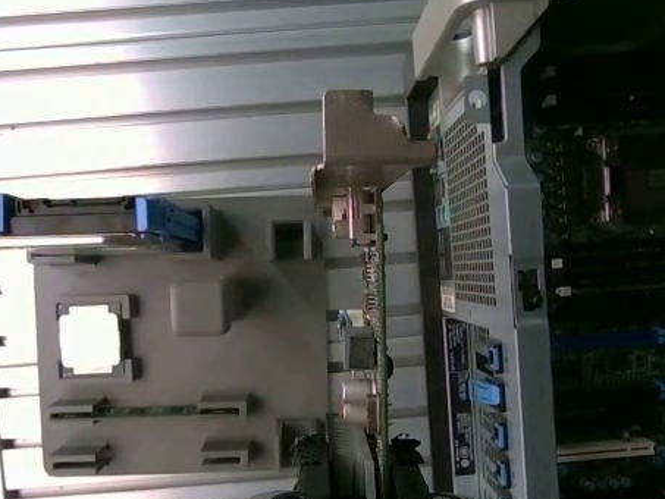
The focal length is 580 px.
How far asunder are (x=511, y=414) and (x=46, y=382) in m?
0.336

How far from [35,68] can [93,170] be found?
89 millimetres

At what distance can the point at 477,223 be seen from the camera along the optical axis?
0.325 meters

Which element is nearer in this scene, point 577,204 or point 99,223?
point 99,223

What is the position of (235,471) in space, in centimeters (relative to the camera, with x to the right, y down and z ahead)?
(-7.5, 17.3, 43.5)

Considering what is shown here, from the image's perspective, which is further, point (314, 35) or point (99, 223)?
point (314, 35)

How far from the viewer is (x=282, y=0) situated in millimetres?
449

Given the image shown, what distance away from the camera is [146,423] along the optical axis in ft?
1.396

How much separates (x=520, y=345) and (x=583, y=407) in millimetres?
192

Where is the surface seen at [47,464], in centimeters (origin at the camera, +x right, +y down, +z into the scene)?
(-20.6, 15.6, 40.2)

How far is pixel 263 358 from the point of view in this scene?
0.433 meters

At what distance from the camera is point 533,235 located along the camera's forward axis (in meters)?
0.276

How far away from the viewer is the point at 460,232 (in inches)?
14.45

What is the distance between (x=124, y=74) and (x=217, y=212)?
131 millimetres

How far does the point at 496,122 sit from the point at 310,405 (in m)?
0.249

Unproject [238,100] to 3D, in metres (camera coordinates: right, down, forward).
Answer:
(-0.071, -0.112, 0.446)

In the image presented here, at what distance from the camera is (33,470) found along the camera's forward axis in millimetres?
431

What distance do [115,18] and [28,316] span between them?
236mm

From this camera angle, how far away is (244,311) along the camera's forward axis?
1.422ft

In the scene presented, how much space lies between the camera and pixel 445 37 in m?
0.323
